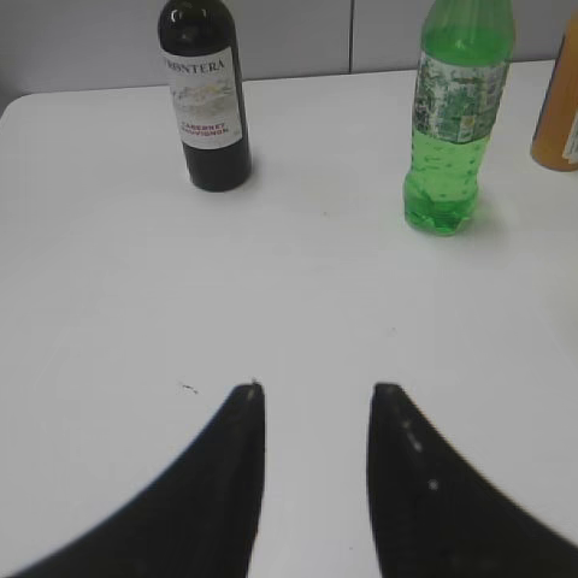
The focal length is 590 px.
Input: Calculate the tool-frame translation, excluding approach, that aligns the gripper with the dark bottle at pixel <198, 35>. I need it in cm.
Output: left: 9 cm, up: 8 cm
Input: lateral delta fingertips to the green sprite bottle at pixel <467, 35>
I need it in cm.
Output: right: 10 cm
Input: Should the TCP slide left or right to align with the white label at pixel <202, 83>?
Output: left
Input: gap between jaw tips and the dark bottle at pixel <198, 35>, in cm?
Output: approximately 41 cm
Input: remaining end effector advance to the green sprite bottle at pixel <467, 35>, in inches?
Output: approximately 12 in
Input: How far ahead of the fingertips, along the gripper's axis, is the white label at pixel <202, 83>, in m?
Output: approximately 0.40 m
